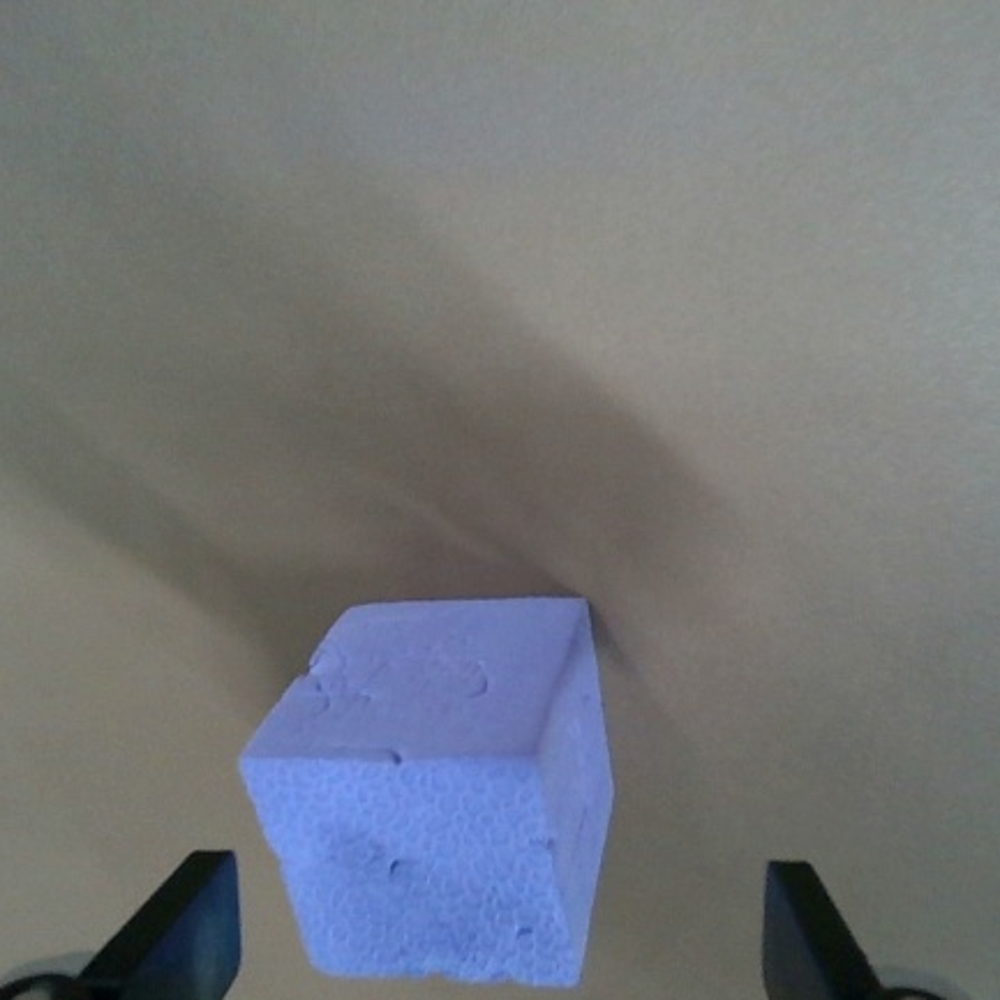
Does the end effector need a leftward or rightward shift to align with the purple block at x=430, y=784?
Left
